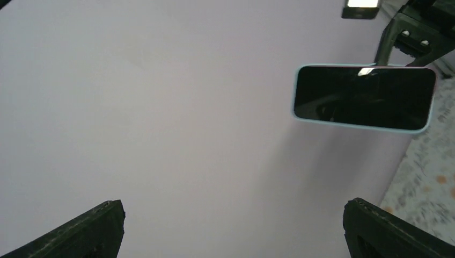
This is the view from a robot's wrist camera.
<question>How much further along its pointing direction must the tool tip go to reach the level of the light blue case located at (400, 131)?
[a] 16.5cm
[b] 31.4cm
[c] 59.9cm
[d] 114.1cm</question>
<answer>a</answer>
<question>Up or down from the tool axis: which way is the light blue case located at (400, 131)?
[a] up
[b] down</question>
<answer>b</answer>
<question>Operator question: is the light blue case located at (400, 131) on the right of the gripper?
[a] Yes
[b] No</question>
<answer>a</answer>
